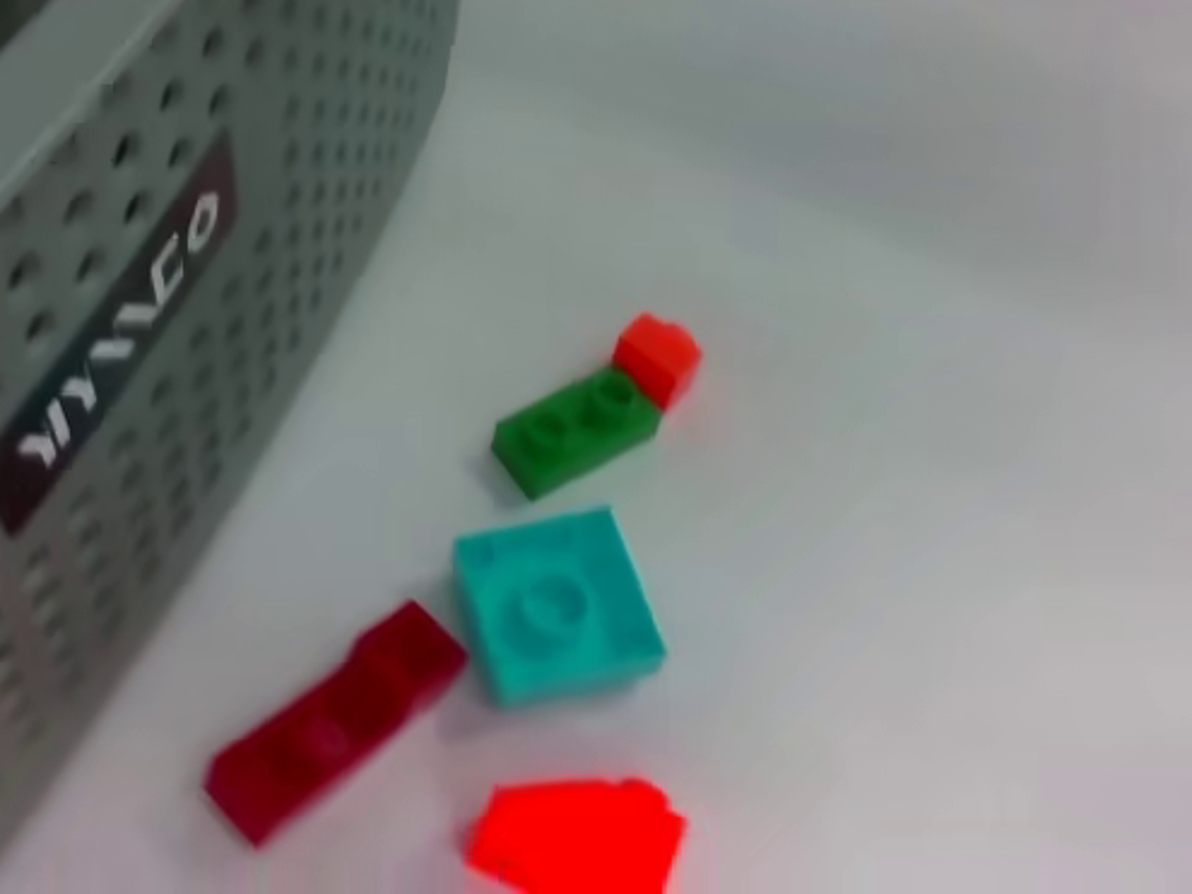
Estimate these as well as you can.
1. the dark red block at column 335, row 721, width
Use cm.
1.5 cm
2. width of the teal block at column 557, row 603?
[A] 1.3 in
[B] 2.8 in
A
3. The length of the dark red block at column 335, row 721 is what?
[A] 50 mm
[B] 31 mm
A
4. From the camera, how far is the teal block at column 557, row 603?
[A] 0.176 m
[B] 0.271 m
B
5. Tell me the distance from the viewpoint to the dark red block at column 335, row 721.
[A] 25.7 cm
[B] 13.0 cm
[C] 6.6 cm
A
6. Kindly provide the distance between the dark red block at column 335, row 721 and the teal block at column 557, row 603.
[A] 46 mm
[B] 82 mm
A
